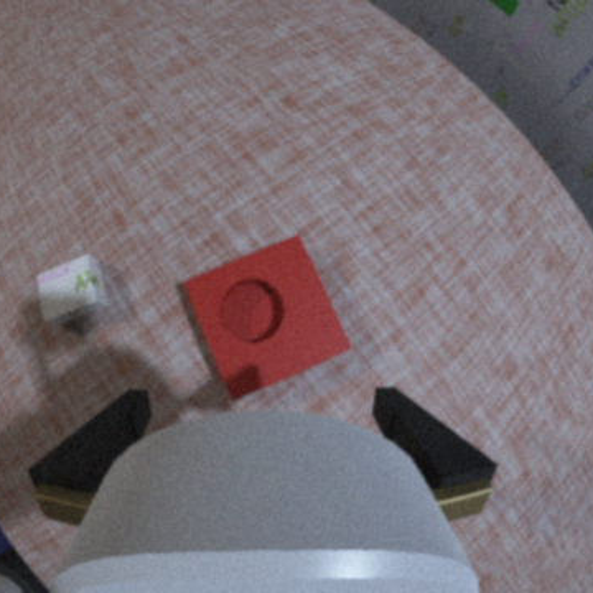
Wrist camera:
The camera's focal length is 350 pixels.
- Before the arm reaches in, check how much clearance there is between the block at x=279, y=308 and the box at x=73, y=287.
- About 75 millimeters
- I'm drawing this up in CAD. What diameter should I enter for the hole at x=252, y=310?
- About 48 millimeters
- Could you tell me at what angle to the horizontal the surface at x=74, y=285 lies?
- About 0 degrees
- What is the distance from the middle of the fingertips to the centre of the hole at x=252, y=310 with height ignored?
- About 56 millimeters
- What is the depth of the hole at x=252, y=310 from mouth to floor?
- About 17 millimeters
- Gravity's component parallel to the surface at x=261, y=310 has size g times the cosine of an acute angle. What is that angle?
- About 90 degrees
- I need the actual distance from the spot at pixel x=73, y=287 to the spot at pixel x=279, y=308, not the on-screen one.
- About 173 millimeters
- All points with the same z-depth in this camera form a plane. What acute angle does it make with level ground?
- About 12 degrees
